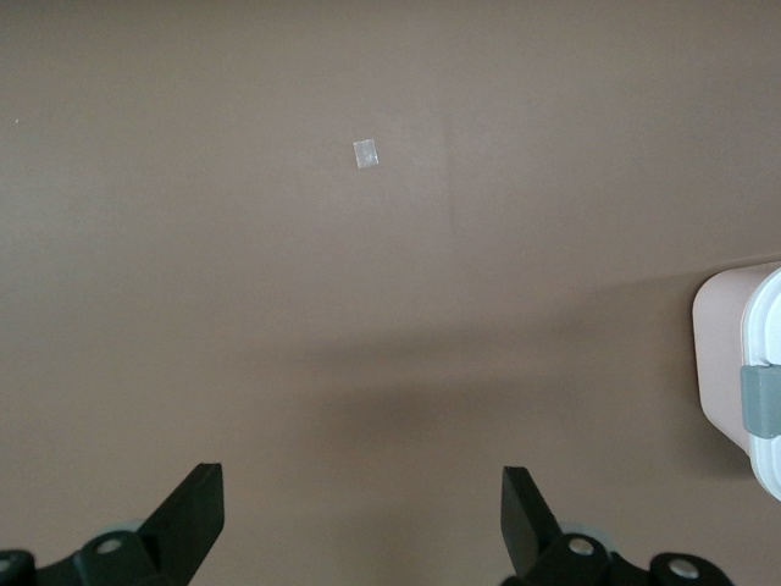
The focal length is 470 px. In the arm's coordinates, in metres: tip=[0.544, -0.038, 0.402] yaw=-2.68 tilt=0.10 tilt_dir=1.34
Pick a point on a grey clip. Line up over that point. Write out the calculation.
Grey clip: at (760, 381)
Going straight down, the gripper lands at: (406, 295)
Gap right in the image ≈ 0.306 m
Gap up in the image ≈ -0.054 m
Image right, in the arm's axes = (cos(yaw), sin(yaw)) = (cos(-2.68), sin(-2.68)) = (-0.895, -0.445)
Image up, in the arm's axes = (-sin(yaw), cos(yaw)) = (0.445, -0.895)
Move = gap right × image right + gap up × image up = 0.306 × (-0.895, -0.445) + (-0.054) × (0.445, -0.895) = (-0.298, -0.088) m
Goal = tip + move = (0.544, -0.038) + (-0.298, -0.088) = (0.246, -0.126) m
Distance to move = √((-0.298)² + (-0.088)²) = 0.311 m
Lined up to begin with (within 0.02 m)? 0.311 ≥ 0.02, so no
